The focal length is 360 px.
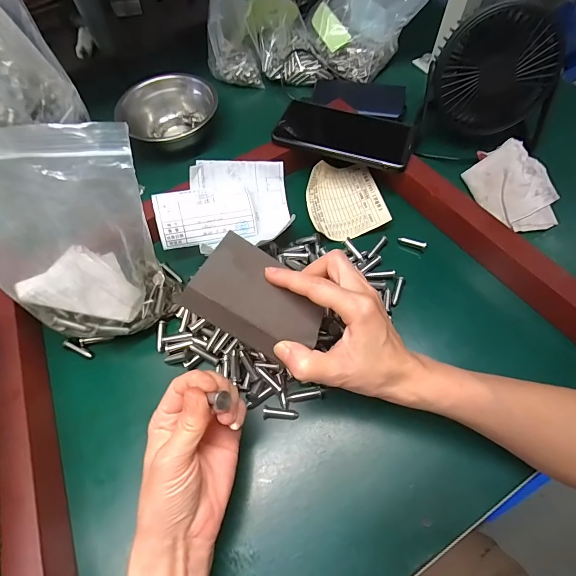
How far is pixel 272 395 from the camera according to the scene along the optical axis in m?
0.317

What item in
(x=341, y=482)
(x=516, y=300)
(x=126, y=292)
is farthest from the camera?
(x=516, y=300)

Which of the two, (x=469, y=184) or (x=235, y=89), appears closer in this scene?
(x=469, y=184)

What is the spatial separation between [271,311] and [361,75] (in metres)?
0.428

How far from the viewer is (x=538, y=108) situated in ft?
1.340

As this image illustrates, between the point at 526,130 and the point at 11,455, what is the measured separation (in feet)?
2.053

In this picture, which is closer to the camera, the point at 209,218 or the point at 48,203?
the point at 48,203

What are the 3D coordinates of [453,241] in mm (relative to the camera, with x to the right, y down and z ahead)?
(185, -52, 391)

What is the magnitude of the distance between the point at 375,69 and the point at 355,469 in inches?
20.62

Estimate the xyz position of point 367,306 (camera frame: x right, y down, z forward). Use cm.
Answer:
(5.5, 1.3, 24.5)

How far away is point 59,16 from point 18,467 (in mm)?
674

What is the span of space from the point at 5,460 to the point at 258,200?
0.328m

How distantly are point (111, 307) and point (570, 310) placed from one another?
0.402m

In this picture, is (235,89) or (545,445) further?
(235,89)

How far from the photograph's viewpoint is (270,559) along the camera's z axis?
26.5 cm

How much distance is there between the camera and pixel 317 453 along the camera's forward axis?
29.7 centimetres

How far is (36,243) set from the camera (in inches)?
10.21

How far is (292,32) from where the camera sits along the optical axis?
0.541m

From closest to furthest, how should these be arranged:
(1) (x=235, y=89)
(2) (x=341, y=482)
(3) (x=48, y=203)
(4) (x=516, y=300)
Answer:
(3) (x=48, y=203), (2) (x=341, y=482), (4) (x=516, y=300), (1) (x=235, y=89)

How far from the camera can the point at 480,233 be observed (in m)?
0.349

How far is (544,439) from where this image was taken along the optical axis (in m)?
0.249

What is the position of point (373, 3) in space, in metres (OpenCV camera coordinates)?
(0.123, -0.407, 0.507)

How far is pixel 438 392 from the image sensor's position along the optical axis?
9.98 inches
